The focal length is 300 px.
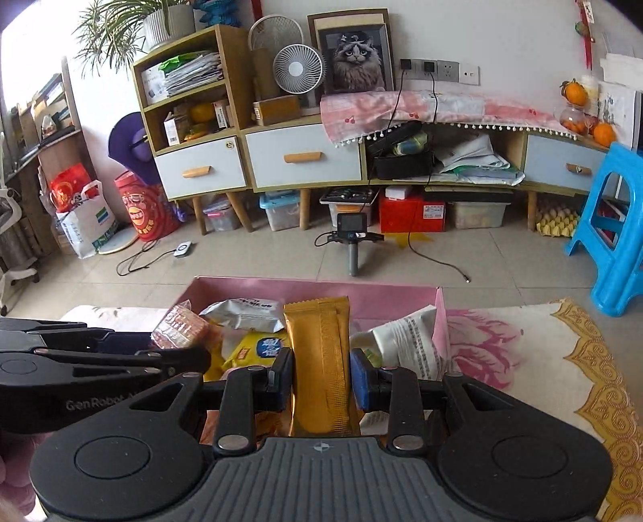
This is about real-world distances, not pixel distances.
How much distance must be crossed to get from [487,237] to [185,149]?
1.12 m

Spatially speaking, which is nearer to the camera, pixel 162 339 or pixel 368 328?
pixel 162 339

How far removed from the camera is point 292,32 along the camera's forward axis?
795mm

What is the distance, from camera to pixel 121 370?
0.10 meters

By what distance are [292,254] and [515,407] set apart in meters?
0.96

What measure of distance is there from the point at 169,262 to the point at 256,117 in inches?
25.30

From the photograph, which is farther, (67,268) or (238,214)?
(67,268)

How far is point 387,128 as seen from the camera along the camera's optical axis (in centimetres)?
79.2

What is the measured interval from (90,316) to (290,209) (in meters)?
0.84

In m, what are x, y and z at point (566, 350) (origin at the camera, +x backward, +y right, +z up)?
(-0.215, 0.238, -0.065)

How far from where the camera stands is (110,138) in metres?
0.89

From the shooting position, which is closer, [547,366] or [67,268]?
[547,366]

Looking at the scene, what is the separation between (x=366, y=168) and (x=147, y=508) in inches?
38.03

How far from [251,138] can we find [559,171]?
3.447 ft

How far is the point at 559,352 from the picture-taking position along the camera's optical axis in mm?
216

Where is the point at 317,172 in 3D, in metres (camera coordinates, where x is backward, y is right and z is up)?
(-0.926, -0.018, 0.361)

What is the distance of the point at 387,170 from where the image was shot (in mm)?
872

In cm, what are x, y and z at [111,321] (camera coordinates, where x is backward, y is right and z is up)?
(-33.8, -29.5, -5.2)

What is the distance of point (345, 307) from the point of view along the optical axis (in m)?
0.13

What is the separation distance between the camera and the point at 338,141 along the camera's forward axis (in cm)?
83.9

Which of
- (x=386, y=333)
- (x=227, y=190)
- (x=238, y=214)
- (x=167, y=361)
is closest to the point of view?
(x=167, y=361)

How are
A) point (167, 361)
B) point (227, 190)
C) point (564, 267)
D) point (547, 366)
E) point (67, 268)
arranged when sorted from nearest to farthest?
1. point (167, 361)
2. point (547, 366)
3. point (564, 267)
4. point (227, 190)
5. point (67, 268)

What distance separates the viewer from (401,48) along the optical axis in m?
0.81
